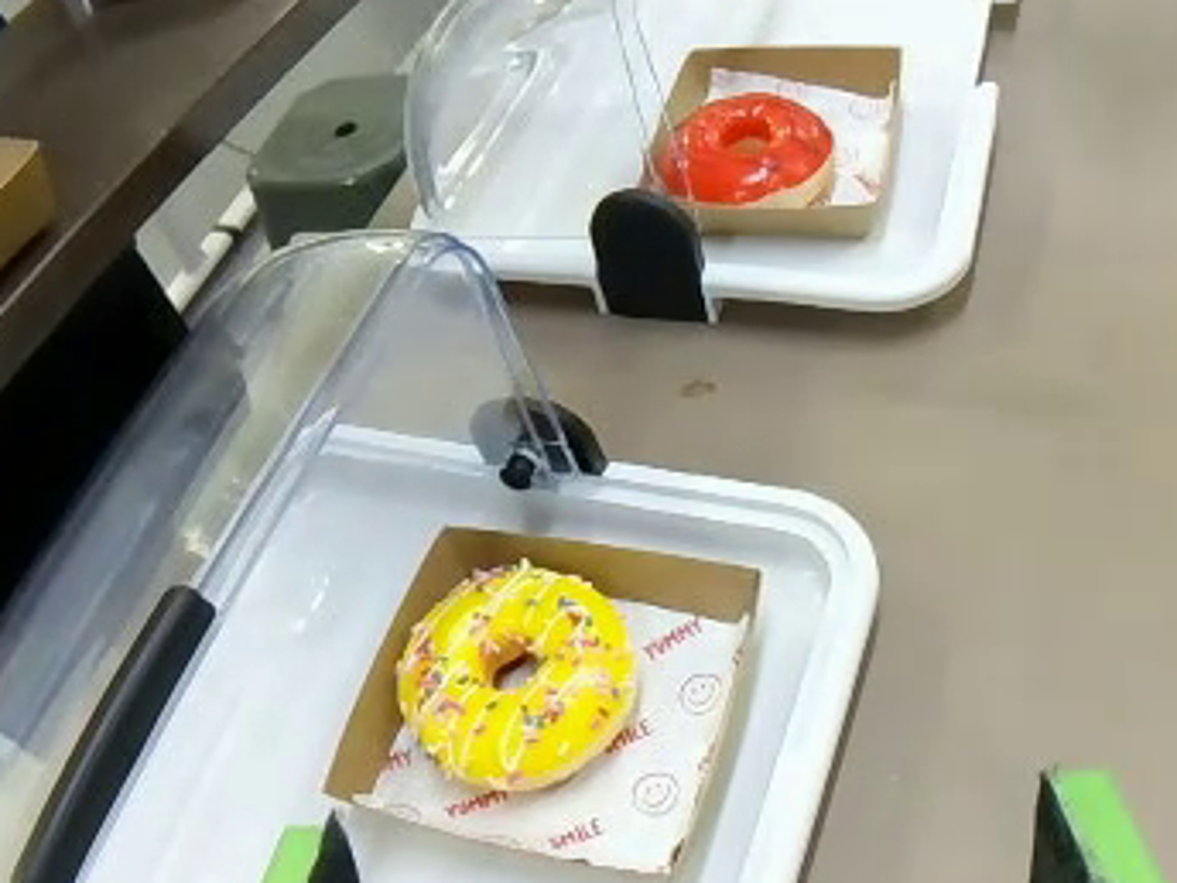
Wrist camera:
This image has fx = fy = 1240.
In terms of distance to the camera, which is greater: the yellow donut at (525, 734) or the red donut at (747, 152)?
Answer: The red donut.
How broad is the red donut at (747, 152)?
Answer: Around 0.089 meters.
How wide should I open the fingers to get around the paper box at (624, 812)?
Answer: Around 0.143 meters.
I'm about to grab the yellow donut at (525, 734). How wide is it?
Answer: Around 0.090 meters.
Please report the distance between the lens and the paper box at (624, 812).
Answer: Around 0.451 meters.
